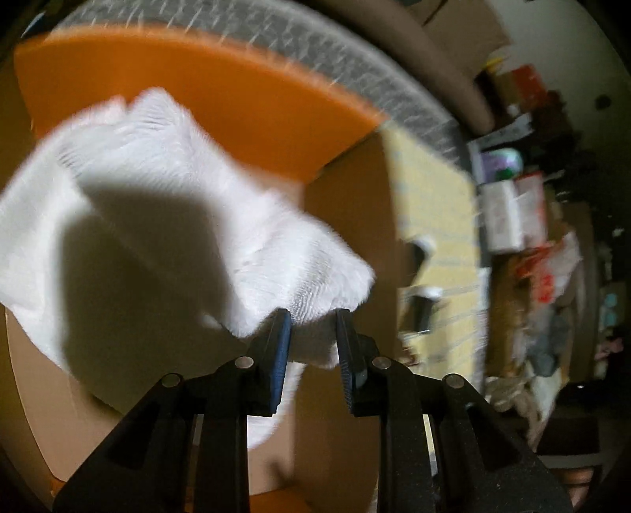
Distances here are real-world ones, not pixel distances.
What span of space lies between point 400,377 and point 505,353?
51.9 cm

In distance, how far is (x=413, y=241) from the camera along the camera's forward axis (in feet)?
0.79

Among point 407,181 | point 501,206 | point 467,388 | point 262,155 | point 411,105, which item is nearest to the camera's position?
point 467,388

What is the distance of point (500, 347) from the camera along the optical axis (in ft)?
1.26

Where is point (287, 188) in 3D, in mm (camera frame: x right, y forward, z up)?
(-19, 175, 48)

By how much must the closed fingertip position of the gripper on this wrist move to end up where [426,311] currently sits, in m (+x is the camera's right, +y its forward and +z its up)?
(0.120, 0.104, -0.025)

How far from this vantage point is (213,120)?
0.10 meters

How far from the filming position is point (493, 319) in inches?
16.35

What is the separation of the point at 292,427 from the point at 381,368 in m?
0.14

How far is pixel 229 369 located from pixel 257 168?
129 mm

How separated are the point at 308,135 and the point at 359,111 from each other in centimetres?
3.3

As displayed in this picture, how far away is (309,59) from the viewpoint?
219 millimetres

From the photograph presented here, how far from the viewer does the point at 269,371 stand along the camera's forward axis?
0.231 ft

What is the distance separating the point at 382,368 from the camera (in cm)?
7.1

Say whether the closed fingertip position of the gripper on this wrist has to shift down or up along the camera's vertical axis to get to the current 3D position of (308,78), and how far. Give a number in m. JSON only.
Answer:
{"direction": "up", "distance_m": 0.113}

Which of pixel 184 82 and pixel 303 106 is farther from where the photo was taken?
pixel 303 106

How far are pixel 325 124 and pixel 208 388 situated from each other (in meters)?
0.13

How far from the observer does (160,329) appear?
0.402ft

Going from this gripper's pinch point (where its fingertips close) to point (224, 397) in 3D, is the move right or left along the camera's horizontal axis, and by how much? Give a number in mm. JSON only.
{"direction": "left", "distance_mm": 24}

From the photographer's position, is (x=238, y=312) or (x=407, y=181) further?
(x=407, y=181)

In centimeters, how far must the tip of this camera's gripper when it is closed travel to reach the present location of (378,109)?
28.5

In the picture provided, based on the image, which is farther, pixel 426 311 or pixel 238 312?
pixel 426 311

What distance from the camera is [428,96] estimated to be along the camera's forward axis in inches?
15.96

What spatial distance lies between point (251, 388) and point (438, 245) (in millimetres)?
321

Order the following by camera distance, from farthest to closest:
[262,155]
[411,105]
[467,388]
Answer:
[411,105] → [262,155] → [467,388]

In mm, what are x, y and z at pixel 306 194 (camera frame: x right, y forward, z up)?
(-5, 175, 44)

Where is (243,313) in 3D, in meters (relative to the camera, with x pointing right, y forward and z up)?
(-0.032, 0.107, -0.027)
